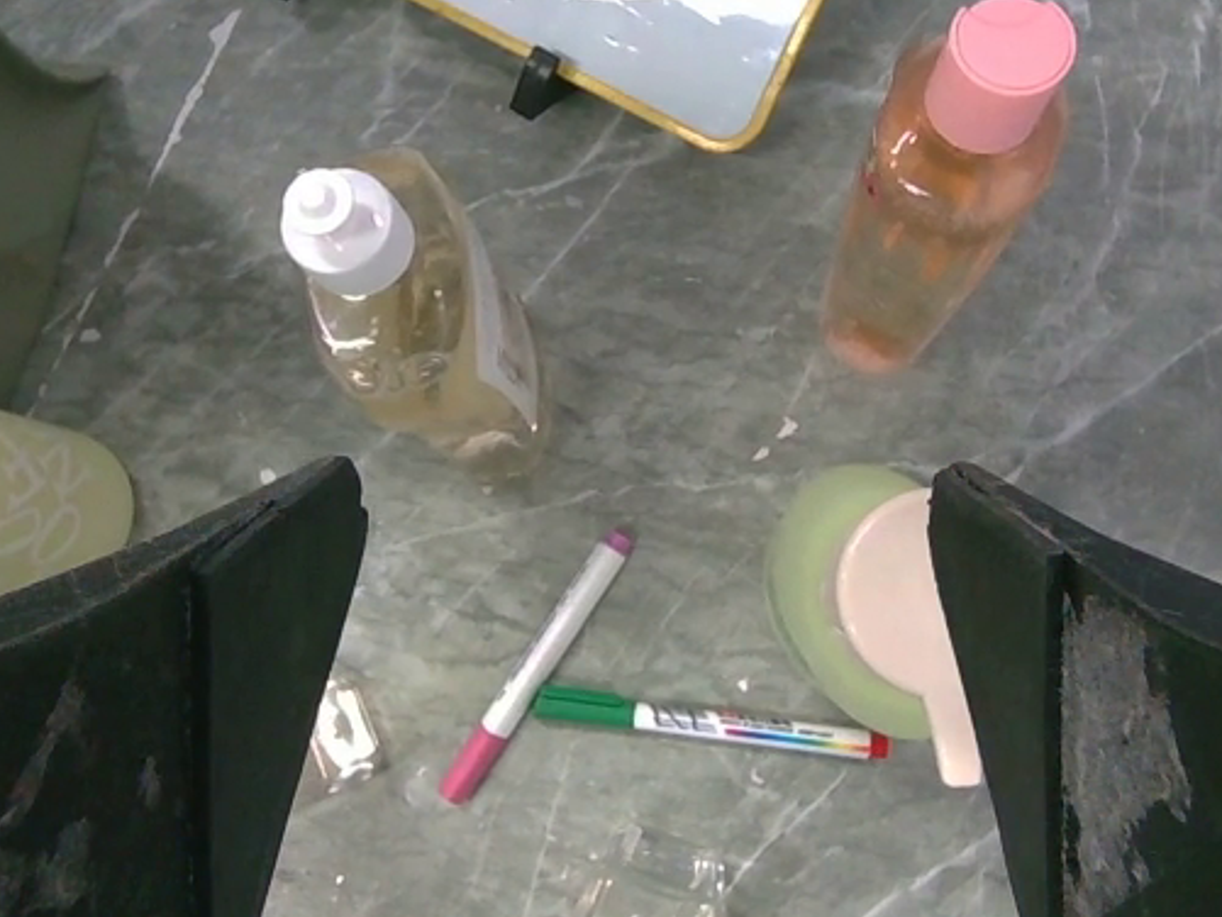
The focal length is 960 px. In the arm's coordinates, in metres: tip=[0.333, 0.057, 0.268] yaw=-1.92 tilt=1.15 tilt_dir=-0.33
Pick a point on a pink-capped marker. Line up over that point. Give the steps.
Pink-capped marker: pixel (476, 757)
Where the gripper would land: (706, 565)
Gap right in the picture ≈ -0.090 m
Gap up in the picture ≈ -0.074 m
Picture right, in the arm's axes = (cos(yaw), sin(yaw)) = (cos(-1.92), sin(-1.92)) = (-0.342, -0.940)
Picture up, in the arm's axes = (-sin(yaw), cos(yaw)) = (0.940, -0.342)
Move = gap right × picture right + gap up × picture up = -0.090 × (-0.342, -0.940) + (-0.074) × (0.940, -0.342) = (-0.039, 0.110) m
New position = tip + move = (0.333, 0.057) + (-0.039, 0.110) = (0.294, 0.167) m
Distance to move = √((-0.039)² + 0.110²) = 0.117 m
Lined up before moving (within 0.02 m)? 0.117 ≥ 0.02, so no
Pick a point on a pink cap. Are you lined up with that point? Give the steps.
Pink cap: pixel (1008, 57)
Where the gripper would land: (706, 565)
Gap right in the picture ≈ 0.080 m
Gap up in the picture ≈ 0.109 m
Picture right, in the arm's axes = (cos(yaw), sin(yaw)) = (cos(-1.92), sin(-1.92)) = (-0.342, -0.940)
Picture up, in the arm's axes = (-sin(yaw), cos(yaw)) = (0.940, -0.342)
Move = gap right × picture right + gap up × picture up = 0.080 × (-0.342, -0.940) + 0.109 × (0.940, -0.342) = (0.075, -0.112) m
New position = tip + move = (0.333, 0.057) + (0.075, -0.112) = (0.408, -0.055) m
Distance to move = √(0.075² + (-0.112)²) = 0.135 m
Lined up (within 0.02 m)? 0.135 ≥ 0.02, so no
